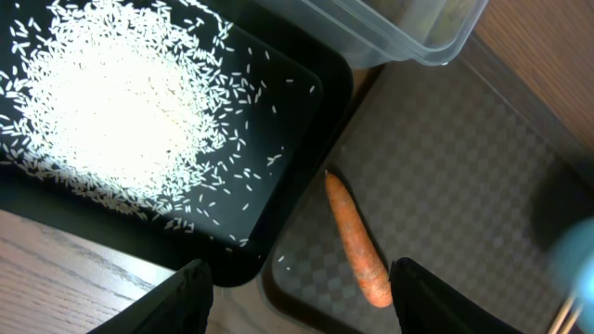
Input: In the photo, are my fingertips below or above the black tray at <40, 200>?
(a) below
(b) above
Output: (a)
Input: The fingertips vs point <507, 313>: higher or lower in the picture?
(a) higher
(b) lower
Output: (a)
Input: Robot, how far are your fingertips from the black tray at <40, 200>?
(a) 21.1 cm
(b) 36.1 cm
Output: (a)
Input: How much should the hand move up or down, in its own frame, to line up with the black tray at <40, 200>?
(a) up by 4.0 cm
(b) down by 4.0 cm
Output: (b)
